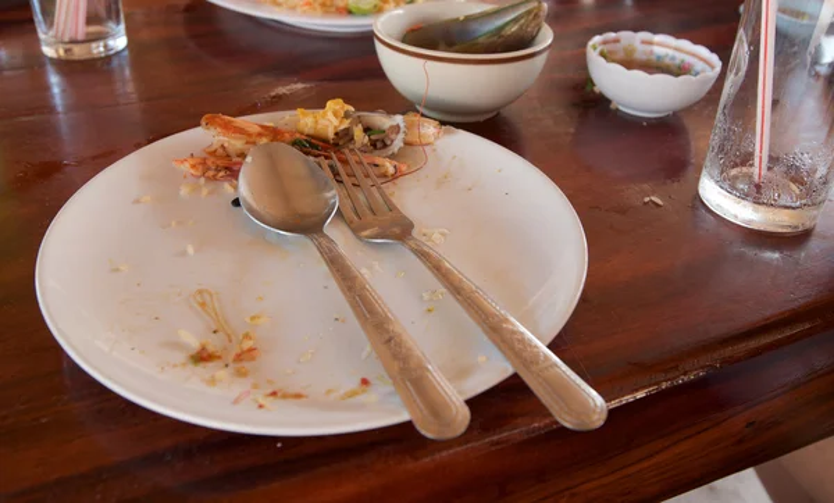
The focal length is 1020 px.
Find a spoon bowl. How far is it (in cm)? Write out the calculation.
Pixel: (287, 191)
Opposite edges: (243, 163), (330, 220)
Apparent size = √((330 - 243)² + (220 - 163)²) = 104 px
True size ≈ 4.9 cm
Depth = focal length × true size / apparent size = 1020 × 4.9 / 104 = 48.1 cm
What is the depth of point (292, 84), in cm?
64.3
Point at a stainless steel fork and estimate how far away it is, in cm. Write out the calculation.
Pixel: (470, 299)
Opposite edges: (320, 160), (601, 424)
Apparent size = √((601 - 320)² + (424 - 160)²) = 386 px
True size ≈ 14.9 cm
Depth = focal length × true size / apparent size = 1020 × 14.9 / 386 = 39.4 cm
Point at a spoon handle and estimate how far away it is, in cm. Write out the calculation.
Pixel: (398, 352)
Opposite edges: (317, 235), (456, 435)
Apparent size = √((456 - 317)² + (435 - 235)²) = 244 px
True size ≈ 9.0 cm
Depth = focal length × true size / apparent size = 1020 × 9.0 / 244 = 37.6 cm
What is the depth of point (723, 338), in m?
0.430
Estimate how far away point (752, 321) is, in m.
0.440
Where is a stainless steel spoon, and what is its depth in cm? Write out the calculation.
Pixel: (307, 216)
Opposite edges: (257, 146), (458, 435)
Apparent size = √((458 - 257)² + (435 - 146)²) = 352 px
True size ≈ 15.1 cm
Depth = focal length × true size / apparent size = 1020 × 15.1 / 352 = 43.8 cm
